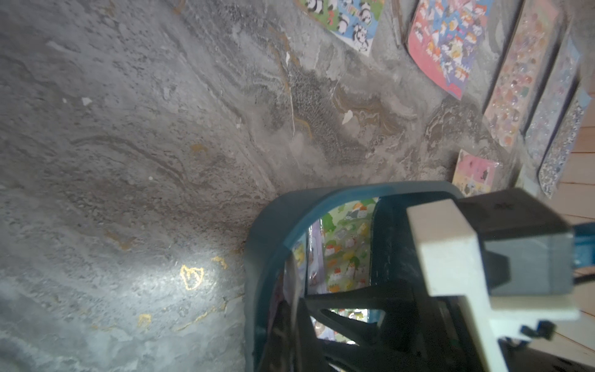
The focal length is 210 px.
the spot at pixel (226, 225) distance from lens: 0.137 meters
far object the spot at pixel (441, 17) vs the spot at pixel (56, 257): The spot at pixel (441, 17)
depth diff the spot at pixel (467, 17) - the spot at pixel (233, 12): 0.090 meters
lens-to-spot at pixel (46, 329) distance: 0.104 meters
estimated depth of the spot at pixel (145, 273): 0.120 meters
distance from the spot at pixel (145, 273) to the spot at pixel (56, 257): 0.039 meters
